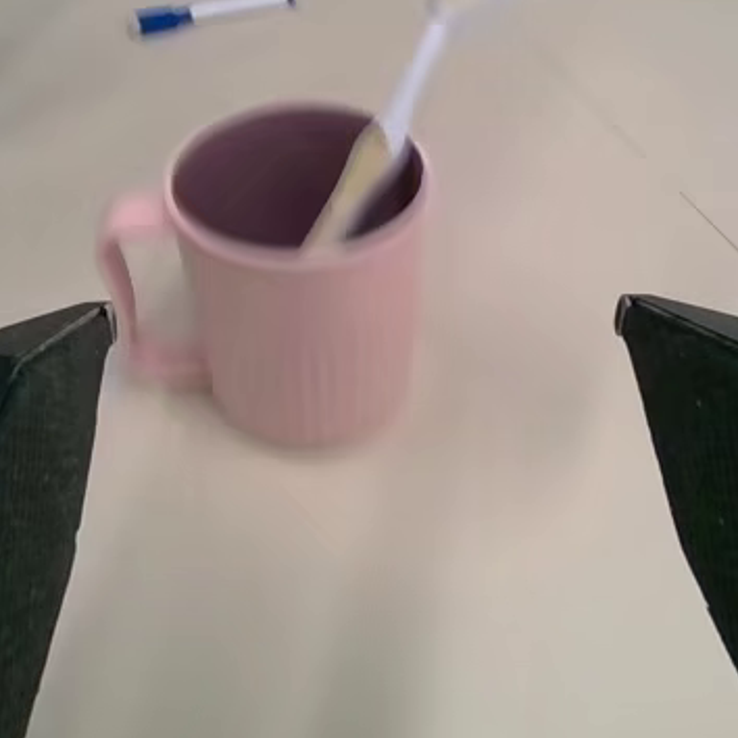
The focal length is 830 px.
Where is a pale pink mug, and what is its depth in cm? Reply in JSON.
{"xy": [307, 336], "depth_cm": 24.3}
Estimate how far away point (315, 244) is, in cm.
25.0
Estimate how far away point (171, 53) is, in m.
0.497
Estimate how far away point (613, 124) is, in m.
0.452
